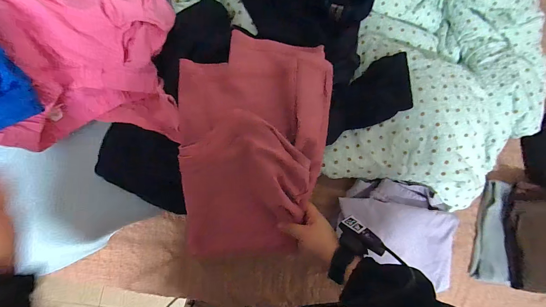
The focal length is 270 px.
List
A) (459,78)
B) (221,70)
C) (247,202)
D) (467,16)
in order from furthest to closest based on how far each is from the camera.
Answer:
(467,16) > (459,78) > (247,202) > (221,70)

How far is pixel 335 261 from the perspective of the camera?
0.41 metres

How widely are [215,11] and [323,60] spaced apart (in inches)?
8.25

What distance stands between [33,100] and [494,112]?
0.80m

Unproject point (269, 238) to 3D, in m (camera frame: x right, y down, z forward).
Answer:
(-0.006, 0.167, 0.520)

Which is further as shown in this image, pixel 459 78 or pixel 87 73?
pixel 459 78

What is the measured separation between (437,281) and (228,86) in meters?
0.55

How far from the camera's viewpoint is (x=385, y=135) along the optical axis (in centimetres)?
51.2

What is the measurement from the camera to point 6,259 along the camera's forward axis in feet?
0.96

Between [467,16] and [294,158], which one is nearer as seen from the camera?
[294,158]

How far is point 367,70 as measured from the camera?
52.4 cm

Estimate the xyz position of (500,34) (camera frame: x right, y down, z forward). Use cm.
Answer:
(49.0, -25.5, 57.0)

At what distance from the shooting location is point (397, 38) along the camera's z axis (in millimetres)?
579

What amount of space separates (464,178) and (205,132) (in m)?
0.48

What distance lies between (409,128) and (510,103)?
0.789 feet

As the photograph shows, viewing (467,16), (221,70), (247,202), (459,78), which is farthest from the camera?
(467,16)

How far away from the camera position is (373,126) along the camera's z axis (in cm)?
51.4

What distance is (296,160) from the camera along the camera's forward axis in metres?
0.42

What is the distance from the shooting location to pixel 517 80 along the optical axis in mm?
540

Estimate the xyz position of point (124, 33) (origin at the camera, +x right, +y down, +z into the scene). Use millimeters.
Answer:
(-231, -187, 413)

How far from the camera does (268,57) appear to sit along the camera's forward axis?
420mm

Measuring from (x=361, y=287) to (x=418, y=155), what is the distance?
27.8cm

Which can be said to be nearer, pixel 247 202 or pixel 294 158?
pixel 294 158
